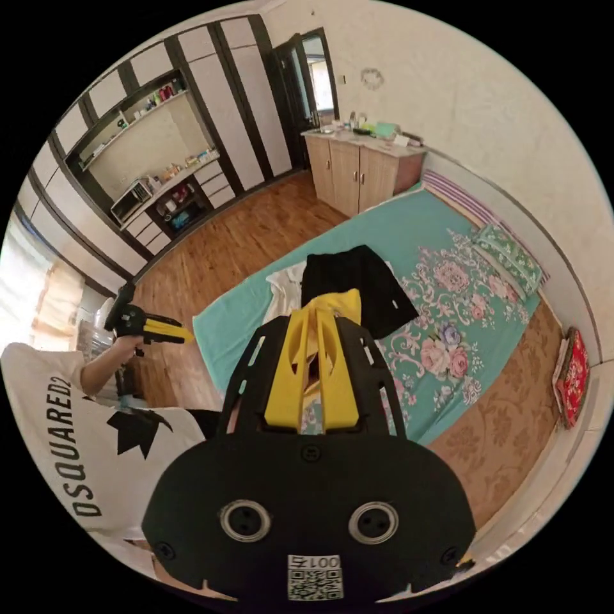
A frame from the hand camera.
Input: Say how far pixel (216, 247) is from pixel (265, 277). Measure in m. No need to be exact.
Output: 1.7 m
Input: depth of pixel (281, 222) relative to pixel (432, 359), how much more
Measure in m. No need to be exact.
Output: 1.4 m
Input: Work out how far pixel (304, 194) is from the camera's viewpoint. Measure in m. No need to be exact.
Output: 2.4 m
Input: Along the viewing direction, how far away is pixel (167, 247)? Measure in m. No need to be exact.
Output: 2.5 m
Input: What's the range from the camera to pixel (357, 192)? Measure in m. No need to be exact.
Output: 1.6 m
